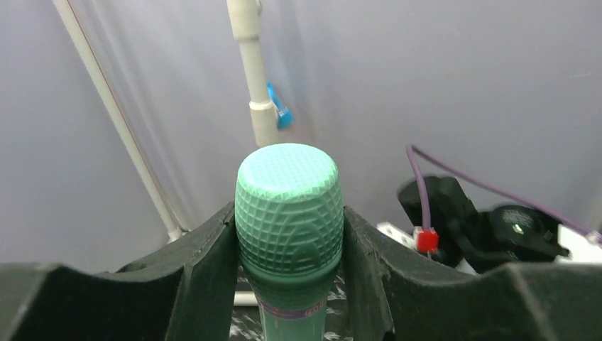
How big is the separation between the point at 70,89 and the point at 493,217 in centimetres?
75.0

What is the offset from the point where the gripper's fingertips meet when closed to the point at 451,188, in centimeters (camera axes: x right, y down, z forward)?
(18.8, 0.0, 21.4)

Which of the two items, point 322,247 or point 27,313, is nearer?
point 27,313

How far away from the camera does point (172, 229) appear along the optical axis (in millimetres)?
871

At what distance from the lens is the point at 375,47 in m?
0.506

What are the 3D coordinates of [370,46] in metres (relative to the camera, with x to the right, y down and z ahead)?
(0.124, -0.210, 0.507)

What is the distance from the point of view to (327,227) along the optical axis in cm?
10.5

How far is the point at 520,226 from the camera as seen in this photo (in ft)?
1.126

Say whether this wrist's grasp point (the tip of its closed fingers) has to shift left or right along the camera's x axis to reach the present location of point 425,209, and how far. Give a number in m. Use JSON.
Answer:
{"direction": "right", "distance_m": 0.160}

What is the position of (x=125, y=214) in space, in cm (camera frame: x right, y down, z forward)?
(-41.8, 10.0, 74.8)

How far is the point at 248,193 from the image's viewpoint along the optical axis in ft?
0.342

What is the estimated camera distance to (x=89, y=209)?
65.6 cm

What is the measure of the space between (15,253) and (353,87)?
66.0cm

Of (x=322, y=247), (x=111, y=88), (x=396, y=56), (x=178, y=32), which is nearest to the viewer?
(x=322, y=247)

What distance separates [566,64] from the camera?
0.466m

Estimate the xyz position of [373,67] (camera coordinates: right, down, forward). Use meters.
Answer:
(0.135, -0.181, 0.526)

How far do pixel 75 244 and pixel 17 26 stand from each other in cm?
41.0

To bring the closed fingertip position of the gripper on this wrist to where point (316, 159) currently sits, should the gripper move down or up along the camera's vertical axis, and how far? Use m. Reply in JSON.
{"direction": "up", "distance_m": 0.023}

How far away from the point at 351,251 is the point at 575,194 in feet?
2.362

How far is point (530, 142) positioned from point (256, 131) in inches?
19.48

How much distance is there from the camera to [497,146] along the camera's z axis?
569mm

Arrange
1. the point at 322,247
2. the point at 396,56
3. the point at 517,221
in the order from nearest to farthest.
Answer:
1. the point at 322,247
2. the point at 517,221
3. the point at 396,56

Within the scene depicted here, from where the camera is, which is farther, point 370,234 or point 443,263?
point 443,263

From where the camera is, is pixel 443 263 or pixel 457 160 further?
pixel 457 160

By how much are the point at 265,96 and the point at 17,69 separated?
44.0 cm

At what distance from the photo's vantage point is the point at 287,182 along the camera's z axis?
0.337 ft

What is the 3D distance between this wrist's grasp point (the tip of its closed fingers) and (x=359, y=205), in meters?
0.600
